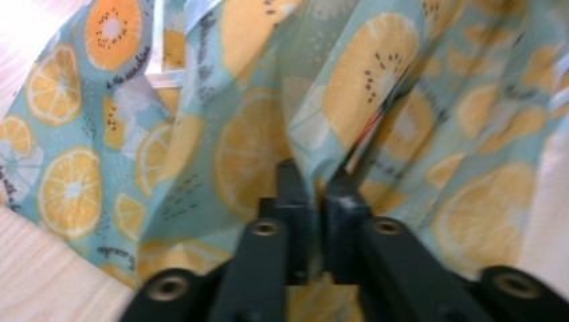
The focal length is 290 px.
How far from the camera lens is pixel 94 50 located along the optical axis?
0.528 feet

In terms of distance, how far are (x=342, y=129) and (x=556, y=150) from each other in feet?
0.570

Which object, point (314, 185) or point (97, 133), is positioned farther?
point (97, 133)

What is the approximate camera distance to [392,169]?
6.37 inches

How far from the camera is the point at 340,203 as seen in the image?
77 millimetres

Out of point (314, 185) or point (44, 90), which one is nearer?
point (314, 185)

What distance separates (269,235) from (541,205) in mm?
179

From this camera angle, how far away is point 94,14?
158 mm

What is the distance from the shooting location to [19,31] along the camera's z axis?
0.818 ft

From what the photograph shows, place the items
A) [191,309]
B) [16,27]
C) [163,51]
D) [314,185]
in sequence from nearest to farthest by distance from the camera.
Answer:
1. [191,309]
2. [314,185]
3. [163,51]
4. [16,27]

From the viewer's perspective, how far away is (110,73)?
159 mm

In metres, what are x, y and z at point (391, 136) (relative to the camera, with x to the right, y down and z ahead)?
(0.061, -0.014, 0.165)

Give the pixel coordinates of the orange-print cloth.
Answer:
[255,134]

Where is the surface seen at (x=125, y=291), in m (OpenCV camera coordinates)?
(-0.091, 0.075, 0.165)

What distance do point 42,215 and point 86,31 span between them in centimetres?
11.2

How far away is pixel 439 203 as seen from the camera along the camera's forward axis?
0.147m

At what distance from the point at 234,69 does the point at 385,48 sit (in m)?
0.050

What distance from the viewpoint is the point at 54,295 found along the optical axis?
0.166 metres
